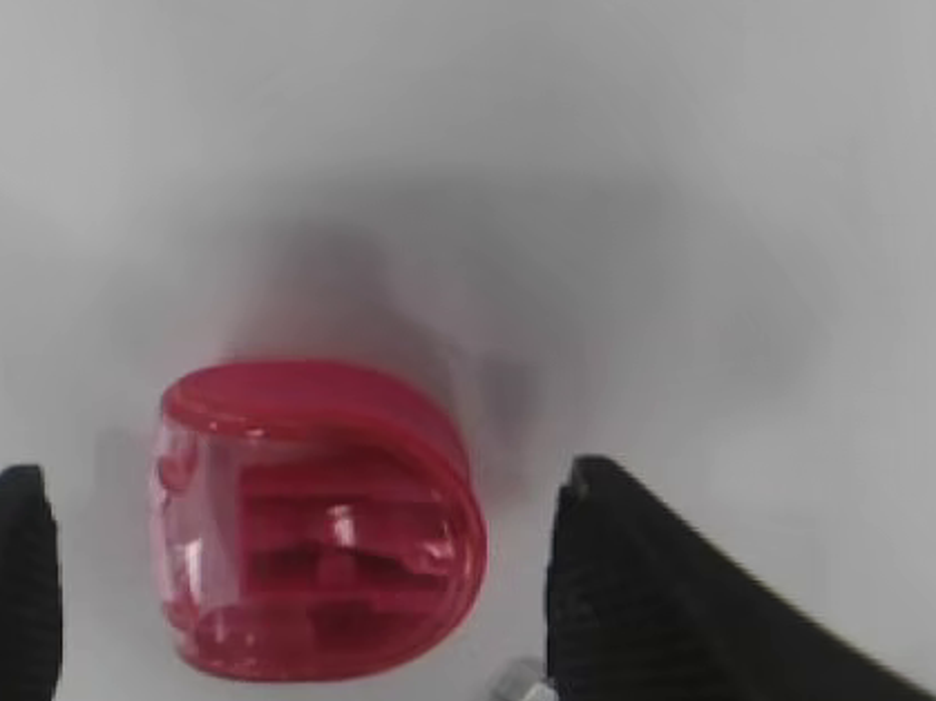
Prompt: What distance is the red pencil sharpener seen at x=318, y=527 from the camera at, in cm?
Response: 13.0 cm

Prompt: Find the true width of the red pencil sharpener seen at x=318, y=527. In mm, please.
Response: 39 mm

